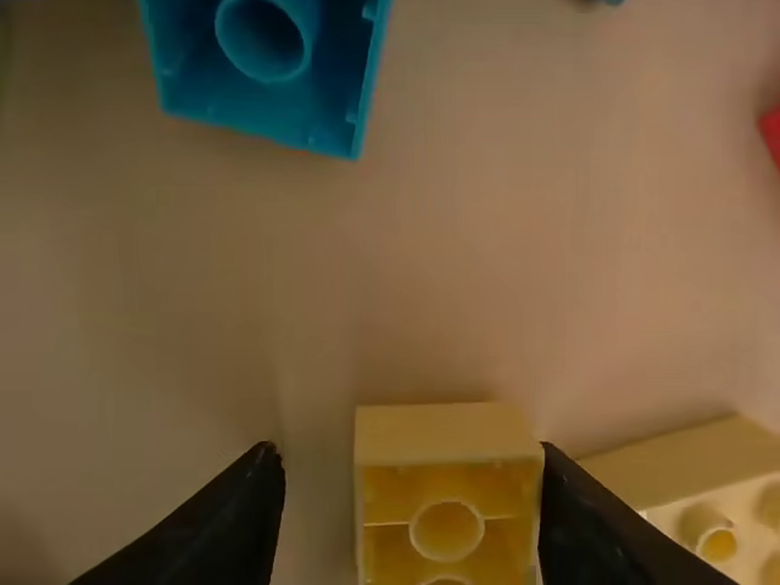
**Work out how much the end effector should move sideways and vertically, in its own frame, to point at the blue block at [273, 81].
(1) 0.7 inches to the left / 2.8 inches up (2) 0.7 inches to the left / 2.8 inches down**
(1) 0.7 inches to the left / 2.8 inches up

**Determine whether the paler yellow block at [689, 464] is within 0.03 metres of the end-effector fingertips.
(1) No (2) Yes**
(1) No

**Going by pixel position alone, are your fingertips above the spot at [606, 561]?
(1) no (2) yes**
(2) yes

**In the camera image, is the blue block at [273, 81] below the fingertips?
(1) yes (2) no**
(2) no

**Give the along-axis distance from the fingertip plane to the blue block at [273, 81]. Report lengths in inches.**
0.2 inches

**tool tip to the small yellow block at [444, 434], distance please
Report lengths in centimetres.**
1.3 centimetres

